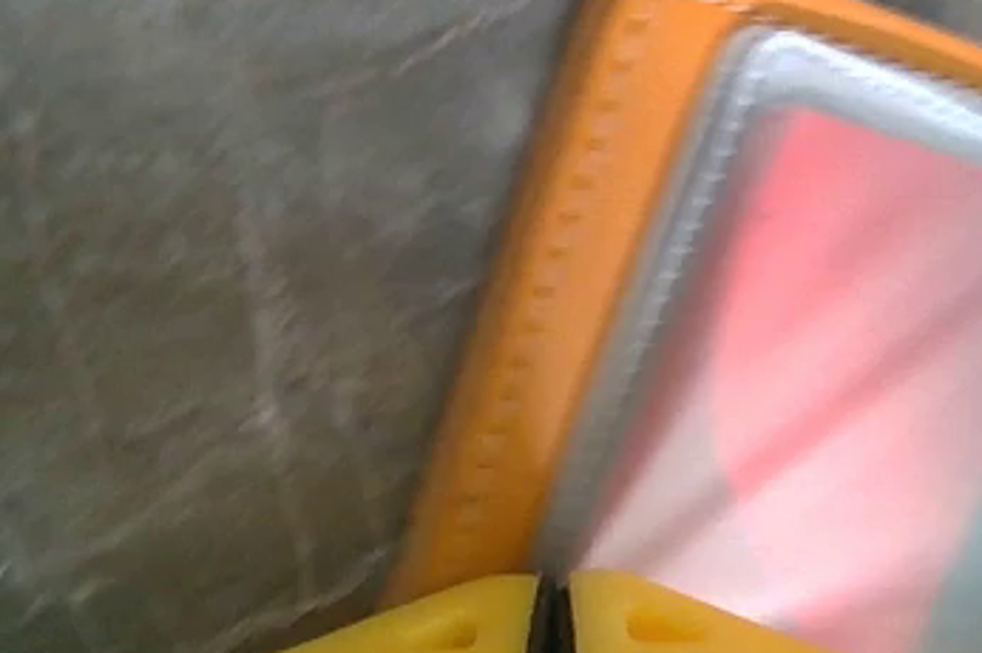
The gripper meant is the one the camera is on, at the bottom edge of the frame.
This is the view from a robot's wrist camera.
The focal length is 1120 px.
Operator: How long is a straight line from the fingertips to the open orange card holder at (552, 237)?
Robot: 0.035 meters
